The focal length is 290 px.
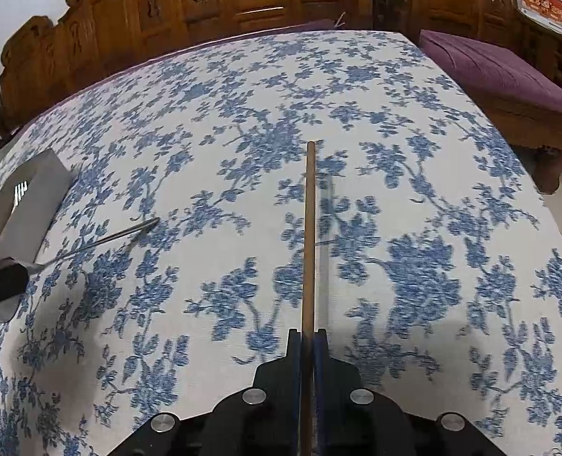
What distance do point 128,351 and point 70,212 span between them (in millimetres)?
202

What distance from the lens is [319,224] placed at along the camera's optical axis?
7.78 inches

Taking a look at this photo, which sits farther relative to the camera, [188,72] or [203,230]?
[188,72]

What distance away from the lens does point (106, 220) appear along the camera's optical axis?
0.242m

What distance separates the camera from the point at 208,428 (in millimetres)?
60

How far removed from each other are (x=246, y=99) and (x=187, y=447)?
35.4cm

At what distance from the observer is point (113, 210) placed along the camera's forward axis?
0.816 feet

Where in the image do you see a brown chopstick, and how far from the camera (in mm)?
(308, 251), 150 mm

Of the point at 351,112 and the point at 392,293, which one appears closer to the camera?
the point at 392,293

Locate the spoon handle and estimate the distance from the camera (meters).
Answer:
(113,238), 0.224 meters

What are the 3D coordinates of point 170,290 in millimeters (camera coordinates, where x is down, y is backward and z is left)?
(40, -183, 75)

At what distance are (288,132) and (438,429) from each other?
0.869 ft

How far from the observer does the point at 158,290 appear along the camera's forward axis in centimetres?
18.4

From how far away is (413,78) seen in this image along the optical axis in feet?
1.105

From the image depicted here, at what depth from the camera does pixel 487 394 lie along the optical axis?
0.358ft

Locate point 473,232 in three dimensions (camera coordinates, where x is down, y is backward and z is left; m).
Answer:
(0.000, -0.174, -0.134)

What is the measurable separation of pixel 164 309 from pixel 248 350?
65 mm

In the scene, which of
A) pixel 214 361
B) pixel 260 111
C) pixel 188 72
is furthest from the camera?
pixel 188 72

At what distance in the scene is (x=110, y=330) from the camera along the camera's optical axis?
0.171 m
